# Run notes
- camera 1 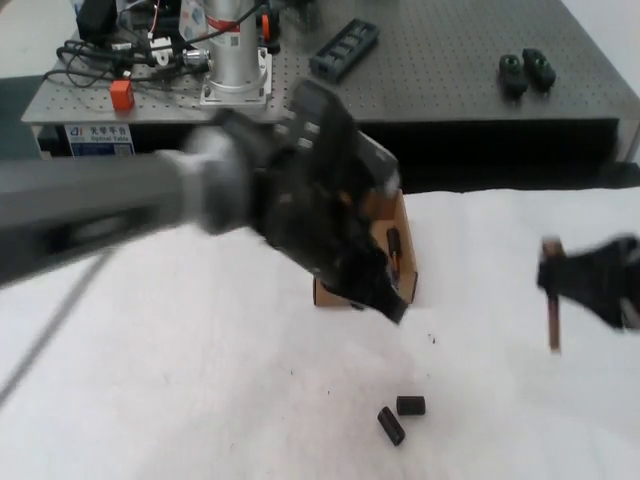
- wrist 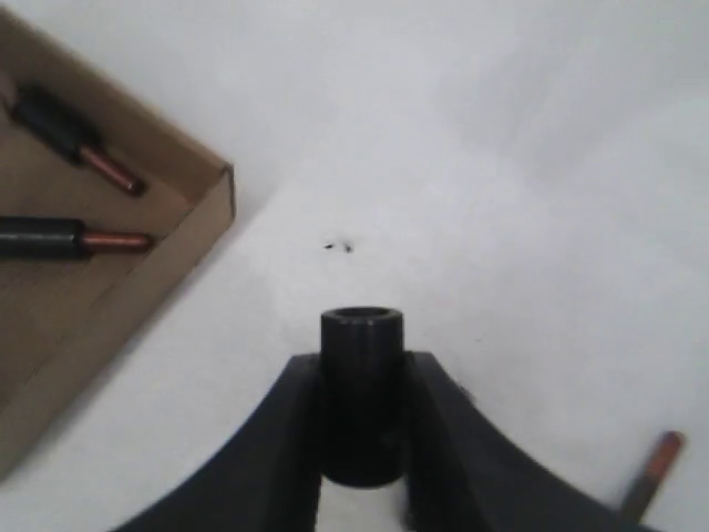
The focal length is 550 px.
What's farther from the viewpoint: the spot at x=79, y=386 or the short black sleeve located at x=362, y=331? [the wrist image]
spot at x=79, y=386
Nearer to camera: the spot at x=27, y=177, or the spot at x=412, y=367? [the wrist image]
spot at x=412, y=367
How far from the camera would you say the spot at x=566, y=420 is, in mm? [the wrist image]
267
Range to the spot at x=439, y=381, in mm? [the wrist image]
100
